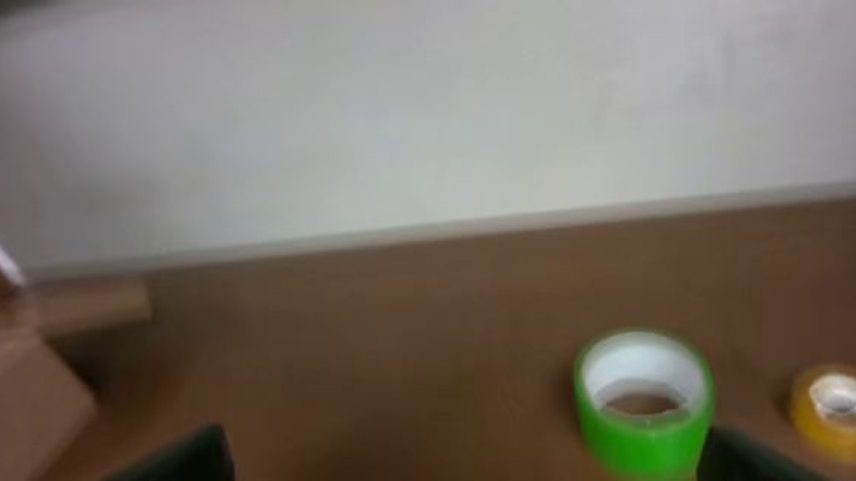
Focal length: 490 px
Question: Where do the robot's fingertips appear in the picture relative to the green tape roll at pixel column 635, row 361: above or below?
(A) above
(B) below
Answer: B

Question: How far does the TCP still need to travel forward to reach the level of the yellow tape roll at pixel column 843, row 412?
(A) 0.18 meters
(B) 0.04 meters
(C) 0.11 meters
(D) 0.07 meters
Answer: A

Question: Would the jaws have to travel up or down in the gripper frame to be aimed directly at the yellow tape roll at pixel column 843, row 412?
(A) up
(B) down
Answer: B

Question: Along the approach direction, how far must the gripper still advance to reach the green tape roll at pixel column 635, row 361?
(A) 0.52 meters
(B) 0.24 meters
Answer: B

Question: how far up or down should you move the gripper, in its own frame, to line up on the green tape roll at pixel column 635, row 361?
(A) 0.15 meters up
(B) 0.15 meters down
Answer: B

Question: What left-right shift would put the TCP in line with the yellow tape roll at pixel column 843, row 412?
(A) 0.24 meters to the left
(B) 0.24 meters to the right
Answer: B

